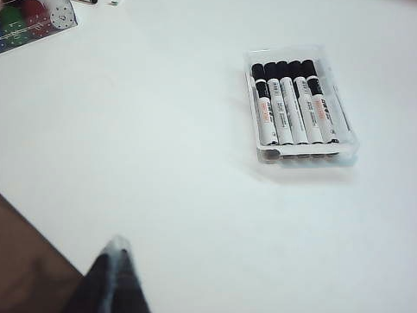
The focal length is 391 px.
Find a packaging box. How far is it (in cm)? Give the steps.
Position in the image: (301, 149)
Opposite edges: (251, 111), (339, 96)
Size in the image = √((339 - 251)² + (111 - 96)²) = 89 px
Physical size ≈ 10.1 cm
Depth = focal length × physical size / size in the image = 391 × 10.1 / 89 = 44.4 cm
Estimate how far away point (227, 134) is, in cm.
47.5
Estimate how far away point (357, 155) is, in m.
0.431
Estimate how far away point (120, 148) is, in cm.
48.3
